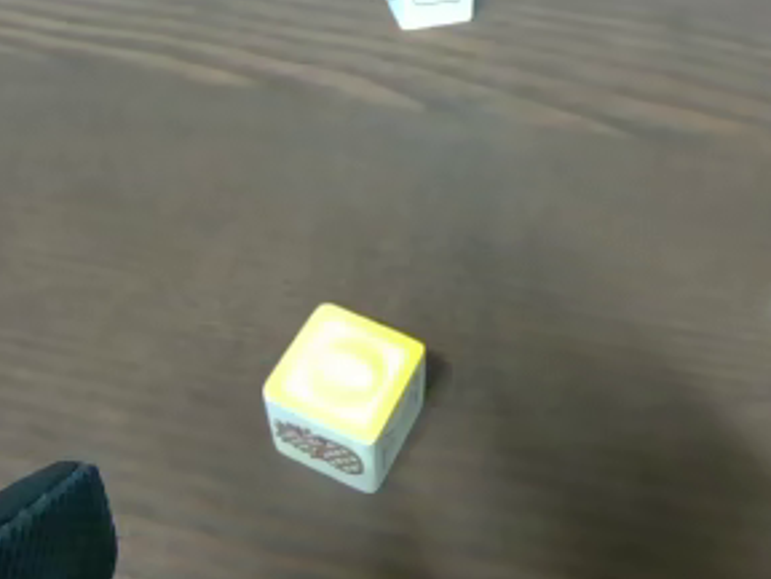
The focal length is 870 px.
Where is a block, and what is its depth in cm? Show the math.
Position in the image: (344, 390)
Endpoints: (308, 465), (378, 324)
Apparent size = √((378 − 308)² + (465 − 324)²) = 157 px
Real size ≈ 4.0 cm
Distance = focal length × real size / apparent size = 870 × 4.0 / 157 = 22.2 cm
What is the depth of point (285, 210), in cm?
27.9
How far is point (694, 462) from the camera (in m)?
0.235
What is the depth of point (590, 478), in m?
0.229
